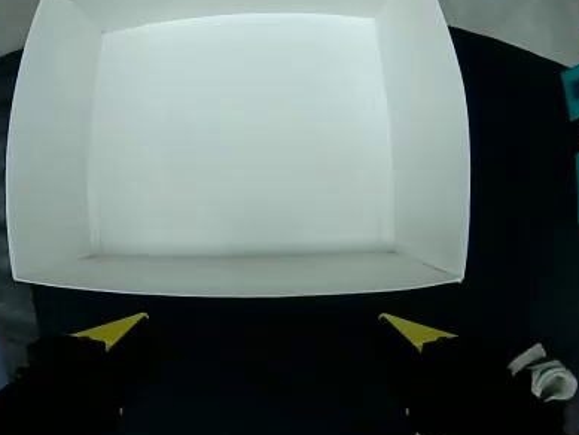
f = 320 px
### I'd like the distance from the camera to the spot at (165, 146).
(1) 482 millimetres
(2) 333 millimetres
(2)

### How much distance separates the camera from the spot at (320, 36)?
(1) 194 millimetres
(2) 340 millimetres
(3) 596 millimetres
(2)

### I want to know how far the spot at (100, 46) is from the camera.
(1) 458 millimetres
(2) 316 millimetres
(2)

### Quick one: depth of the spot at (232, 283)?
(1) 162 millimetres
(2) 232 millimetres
(2)

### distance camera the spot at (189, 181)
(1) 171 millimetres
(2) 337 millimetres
(2)

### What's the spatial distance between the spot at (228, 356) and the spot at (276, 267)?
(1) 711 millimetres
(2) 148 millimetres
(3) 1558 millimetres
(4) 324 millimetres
(2)

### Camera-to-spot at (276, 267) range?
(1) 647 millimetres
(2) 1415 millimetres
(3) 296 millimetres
(3)

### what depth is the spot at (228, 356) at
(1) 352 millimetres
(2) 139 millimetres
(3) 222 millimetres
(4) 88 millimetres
(1)

